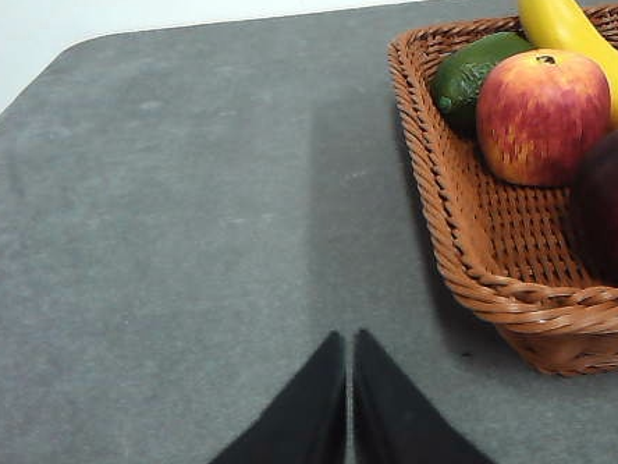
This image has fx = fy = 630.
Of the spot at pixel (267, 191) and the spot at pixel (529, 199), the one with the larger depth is the spot at pixel (267, 191).
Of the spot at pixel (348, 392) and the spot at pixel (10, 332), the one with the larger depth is the spot at pixel (10, 332).
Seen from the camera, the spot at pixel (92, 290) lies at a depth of 13.4 inches.
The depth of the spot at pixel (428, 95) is 14.7 inches.
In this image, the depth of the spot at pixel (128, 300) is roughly 13.0 inches.
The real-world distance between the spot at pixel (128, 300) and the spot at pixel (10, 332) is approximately 2.2 inches.
